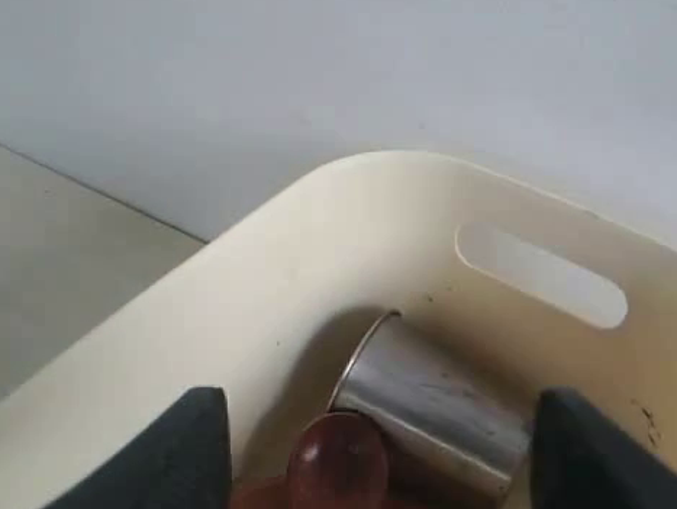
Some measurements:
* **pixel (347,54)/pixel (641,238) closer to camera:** pixel (641,238)
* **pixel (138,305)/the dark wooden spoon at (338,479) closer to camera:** pixel (138,305)
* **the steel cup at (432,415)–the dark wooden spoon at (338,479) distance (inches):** 1.8
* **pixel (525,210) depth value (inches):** 11.0
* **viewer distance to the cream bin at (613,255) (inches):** 10.4
